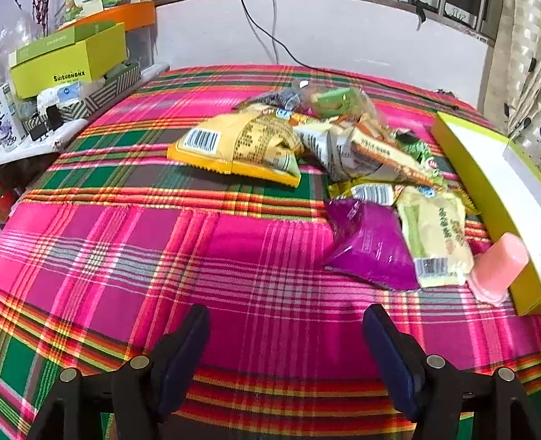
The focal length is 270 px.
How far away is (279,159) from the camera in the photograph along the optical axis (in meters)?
0.177

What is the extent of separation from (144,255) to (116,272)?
24 mm

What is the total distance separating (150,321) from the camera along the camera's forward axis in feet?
0.435

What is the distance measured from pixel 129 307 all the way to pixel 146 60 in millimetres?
772

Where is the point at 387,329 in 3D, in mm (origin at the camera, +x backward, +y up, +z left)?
(-87, -41, -44)

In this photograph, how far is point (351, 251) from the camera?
13.3 centimetres

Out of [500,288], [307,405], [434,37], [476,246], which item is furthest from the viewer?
[434,37]

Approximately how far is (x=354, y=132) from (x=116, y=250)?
18.0 centimetres

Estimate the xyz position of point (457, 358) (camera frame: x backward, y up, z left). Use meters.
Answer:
(-0.111, -0.079, -0.109)

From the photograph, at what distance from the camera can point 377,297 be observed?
0.469 feet

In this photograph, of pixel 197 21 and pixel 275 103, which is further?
pixel 197 21

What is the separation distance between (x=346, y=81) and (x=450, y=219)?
40.3cm

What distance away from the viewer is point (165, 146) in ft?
0.861

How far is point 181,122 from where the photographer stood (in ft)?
0.995

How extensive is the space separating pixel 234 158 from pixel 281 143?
0.110ft

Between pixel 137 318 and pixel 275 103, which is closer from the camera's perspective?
pixel 137 318

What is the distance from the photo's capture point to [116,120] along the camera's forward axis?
0.332 metres

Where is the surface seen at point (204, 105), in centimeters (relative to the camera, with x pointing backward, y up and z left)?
(-34.2, 16.1, 9.3)

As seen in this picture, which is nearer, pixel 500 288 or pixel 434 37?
pixel 500 288

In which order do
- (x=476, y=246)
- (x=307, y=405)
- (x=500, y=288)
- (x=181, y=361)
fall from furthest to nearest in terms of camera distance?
1. (x=476, y=246)
2. (x=500, y=288)
3. (x=307, y=405)
4. (x=181, y=361)

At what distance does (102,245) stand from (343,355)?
0.179m

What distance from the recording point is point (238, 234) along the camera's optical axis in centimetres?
17.7

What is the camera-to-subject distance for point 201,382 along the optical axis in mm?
111
